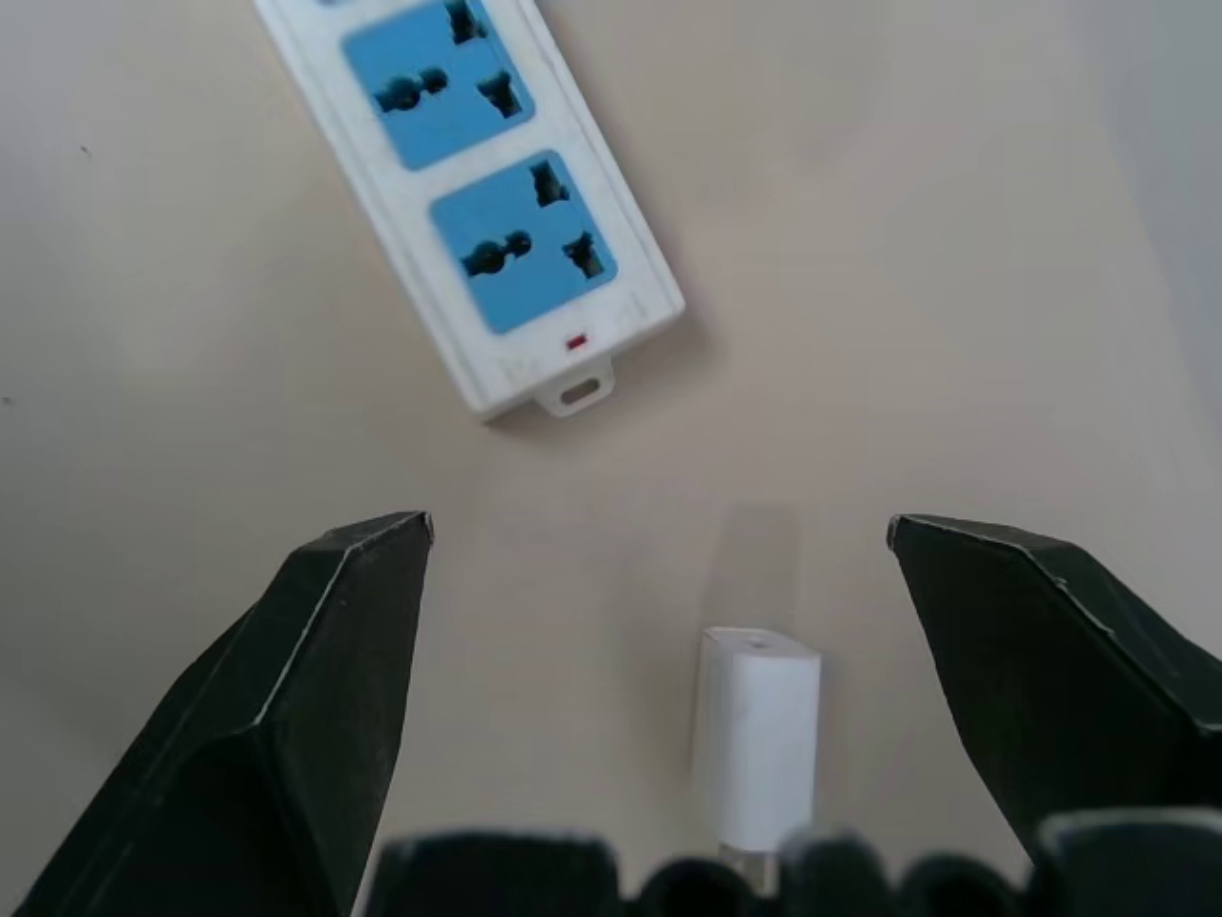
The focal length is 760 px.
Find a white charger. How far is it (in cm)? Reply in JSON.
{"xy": [758, 736], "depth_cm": 18.6}
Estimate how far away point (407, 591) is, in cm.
9.3
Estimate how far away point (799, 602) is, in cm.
21.9
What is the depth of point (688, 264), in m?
0.211
